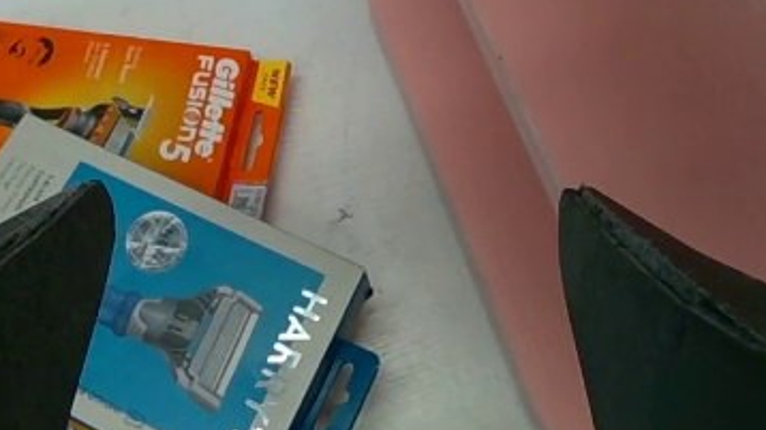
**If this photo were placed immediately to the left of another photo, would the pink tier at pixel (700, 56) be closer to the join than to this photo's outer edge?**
Yes.

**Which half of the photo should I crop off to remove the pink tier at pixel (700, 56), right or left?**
Right.

